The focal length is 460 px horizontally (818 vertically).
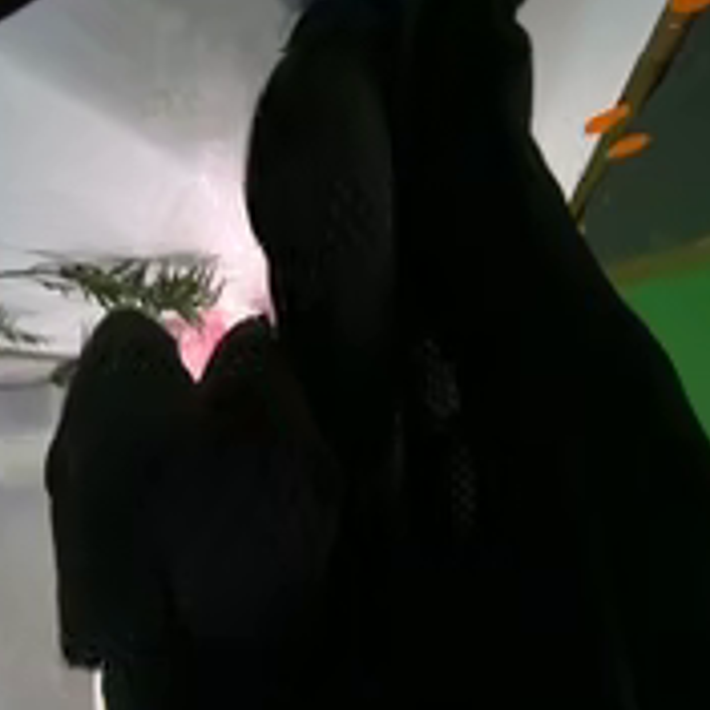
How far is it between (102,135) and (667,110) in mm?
175

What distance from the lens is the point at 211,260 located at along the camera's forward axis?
19.4cm

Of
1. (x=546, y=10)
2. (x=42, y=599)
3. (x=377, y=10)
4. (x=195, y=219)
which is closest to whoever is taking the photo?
(x=377, y=10)

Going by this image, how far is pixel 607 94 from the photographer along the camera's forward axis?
141 mm

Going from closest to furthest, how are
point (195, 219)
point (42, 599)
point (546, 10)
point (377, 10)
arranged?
point (377, 10) < point (546, 10) < point (195, 219) < point (42, 599)

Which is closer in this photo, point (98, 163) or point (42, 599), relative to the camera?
point (98, 163)

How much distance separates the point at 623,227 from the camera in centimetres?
27.6

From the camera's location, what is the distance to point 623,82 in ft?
0.450

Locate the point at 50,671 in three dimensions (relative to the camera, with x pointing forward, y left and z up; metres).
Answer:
(2.621, 1.848, -1.080)

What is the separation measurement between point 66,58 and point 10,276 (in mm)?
112

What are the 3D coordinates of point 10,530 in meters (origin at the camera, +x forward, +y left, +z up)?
(2.698, 2.157, -0.616)

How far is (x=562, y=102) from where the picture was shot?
0.458 ft

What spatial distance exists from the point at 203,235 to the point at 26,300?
89mm

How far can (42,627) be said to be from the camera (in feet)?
8.664

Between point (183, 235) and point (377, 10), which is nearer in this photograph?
point (377, 10)

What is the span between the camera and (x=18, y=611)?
266.5 centimetres

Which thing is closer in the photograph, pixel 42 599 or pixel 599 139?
pixel 599 139

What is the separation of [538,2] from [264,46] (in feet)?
0.194

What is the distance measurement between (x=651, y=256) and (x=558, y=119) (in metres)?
0.290

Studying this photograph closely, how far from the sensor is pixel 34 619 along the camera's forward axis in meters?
2.650

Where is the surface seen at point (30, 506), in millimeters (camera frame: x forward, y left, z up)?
(2688, 2015, -527)

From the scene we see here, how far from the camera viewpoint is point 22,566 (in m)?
2.675
